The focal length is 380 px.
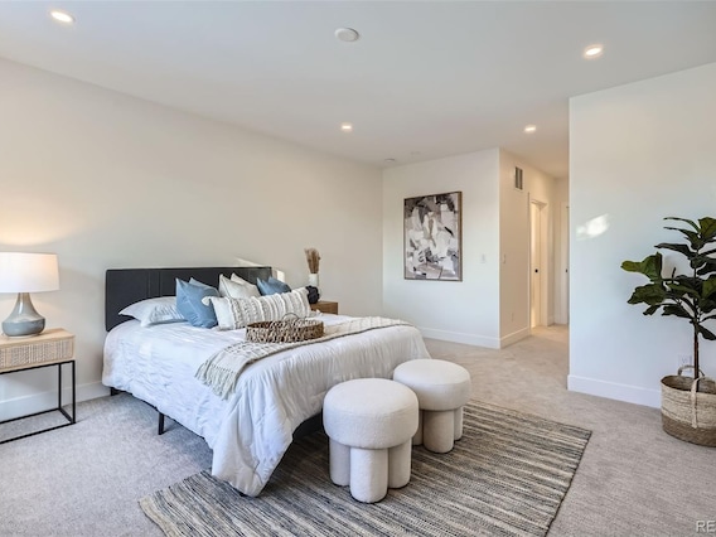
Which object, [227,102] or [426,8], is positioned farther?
[227,102]

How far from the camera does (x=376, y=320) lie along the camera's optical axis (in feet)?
10.0

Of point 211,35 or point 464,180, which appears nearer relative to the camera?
point 211,35

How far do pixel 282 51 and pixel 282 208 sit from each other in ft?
7.15

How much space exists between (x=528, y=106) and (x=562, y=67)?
0.72 metres

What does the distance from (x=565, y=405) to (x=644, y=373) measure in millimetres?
685

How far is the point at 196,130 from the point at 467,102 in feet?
8.63

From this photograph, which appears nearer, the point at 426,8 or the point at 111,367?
the point at 426,8

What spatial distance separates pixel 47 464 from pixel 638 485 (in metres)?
3.22

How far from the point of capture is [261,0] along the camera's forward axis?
2.13m

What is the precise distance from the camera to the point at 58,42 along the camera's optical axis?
262cm

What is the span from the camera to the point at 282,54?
2.67 meters

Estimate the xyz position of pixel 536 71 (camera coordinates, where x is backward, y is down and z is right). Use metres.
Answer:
(-2.82, -1.49, 1.35)

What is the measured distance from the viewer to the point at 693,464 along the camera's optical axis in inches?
81.5

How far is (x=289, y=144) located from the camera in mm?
4666

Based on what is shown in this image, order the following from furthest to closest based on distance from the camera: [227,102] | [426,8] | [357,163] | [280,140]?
[357,163] → [280,140] → [227,102] → [426,8]

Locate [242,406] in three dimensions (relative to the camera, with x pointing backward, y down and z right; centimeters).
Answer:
(-187, 67, -56)

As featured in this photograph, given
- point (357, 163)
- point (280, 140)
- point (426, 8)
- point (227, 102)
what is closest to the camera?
point (426, 8)

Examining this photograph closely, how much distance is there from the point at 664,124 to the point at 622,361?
1914 mm

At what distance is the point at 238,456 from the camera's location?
183 centimetres

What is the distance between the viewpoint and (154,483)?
6.67 ft

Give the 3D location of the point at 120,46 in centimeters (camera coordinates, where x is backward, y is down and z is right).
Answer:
(-262, -149, -159)

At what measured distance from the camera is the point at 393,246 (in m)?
5.95
